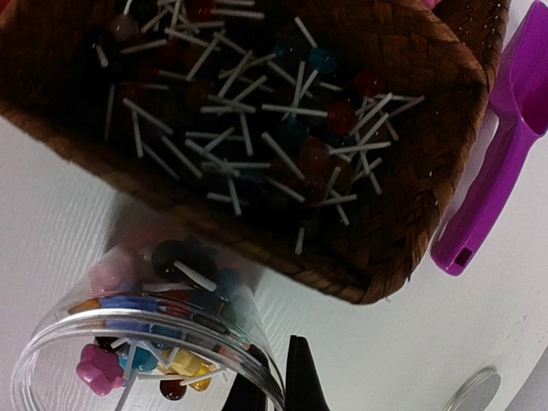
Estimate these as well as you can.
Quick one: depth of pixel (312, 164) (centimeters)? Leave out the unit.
12.5
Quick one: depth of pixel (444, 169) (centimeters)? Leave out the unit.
8.7
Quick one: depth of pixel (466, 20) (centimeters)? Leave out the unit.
9.9
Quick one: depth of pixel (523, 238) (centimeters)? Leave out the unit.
20.4
